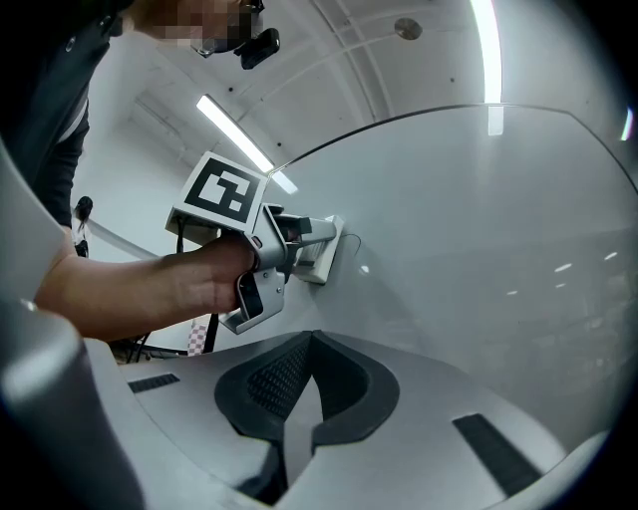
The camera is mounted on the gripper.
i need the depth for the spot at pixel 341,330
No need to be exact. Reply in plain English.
The depth is 195 millimeters.
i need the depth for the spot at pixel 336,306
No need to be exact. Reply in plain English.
The depth is 215 millimeters.
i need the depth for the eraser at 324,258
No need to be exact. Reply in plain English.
The depth is 226 millimeters.
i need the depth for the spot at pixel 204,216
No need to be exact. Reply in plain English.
The depth is 98 millimeters.
